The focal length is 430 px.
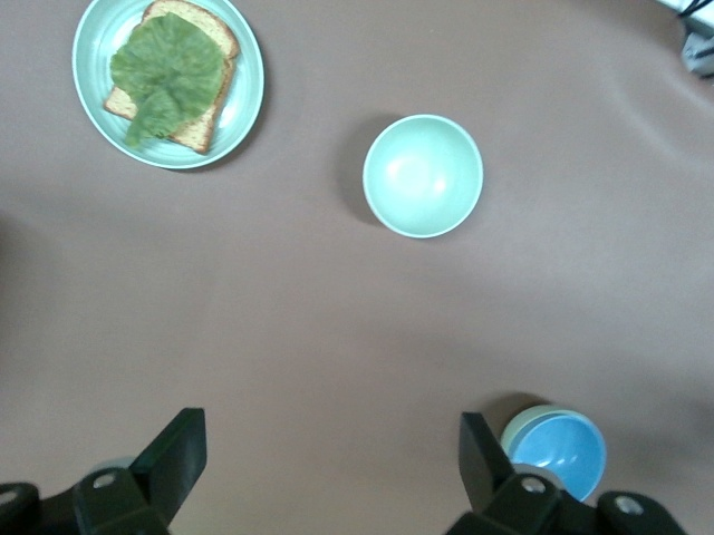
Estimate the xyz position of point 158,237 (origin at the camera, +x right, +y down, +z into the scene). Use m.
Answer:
(-0.245, -0.042, 0.523)

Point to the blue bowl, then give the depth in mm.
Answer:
(555,454), 603 mm

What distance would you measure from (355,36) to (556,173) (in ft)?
0.989

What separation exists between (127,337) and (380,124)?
1.354 ft

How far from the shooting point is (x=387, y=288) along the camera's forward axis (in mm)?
562

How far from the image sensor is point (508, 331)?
58.9 centimetres

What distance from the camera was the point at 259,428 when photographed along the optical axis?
58.3 centimetres

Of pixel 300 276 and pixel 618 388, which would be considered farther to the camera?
pixel 618 388

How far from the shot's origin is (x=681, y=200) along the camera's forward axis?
1.889 ft

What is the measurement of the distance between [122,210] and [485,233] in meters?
0.450

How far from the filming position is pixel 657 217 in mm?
578

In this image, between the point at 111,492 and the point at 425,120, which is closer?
the point at 111,492

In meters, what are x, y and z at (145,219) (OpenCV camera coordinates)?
(-0.259, -0.064, 0.517)

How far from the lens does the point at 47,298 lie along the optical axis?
525mm

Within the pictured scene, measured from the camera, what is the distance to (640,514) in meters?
0.092

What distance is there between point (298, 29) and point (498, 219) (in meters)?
0.332

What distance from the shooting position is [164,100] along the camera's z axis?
455mm

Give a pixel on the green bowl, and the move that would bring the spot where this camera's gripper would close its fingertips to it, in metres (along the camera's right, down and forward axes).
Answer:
[514,428], offset (0.217, 0.147, 0.411)

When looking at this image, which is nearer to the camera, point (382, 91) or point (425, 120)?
point (425, 120)
